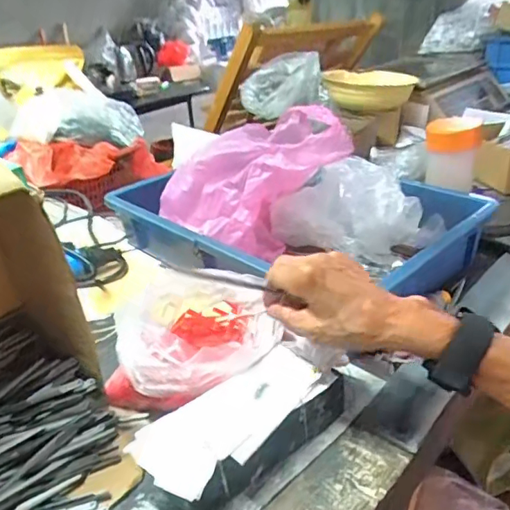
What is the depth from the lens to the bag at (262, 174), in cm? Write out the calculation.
Edges: (317, 104), (221, 241)
True span across the line of sight ≈ 19.3 cm
Span in pixels = √((317 - 221)² + (241 - 104)²) = 167 px
Focal length ≈ 520 px
Depth = focal length · true span / span in pixels = 520 · 19.3 / 167 = 60.1 cm
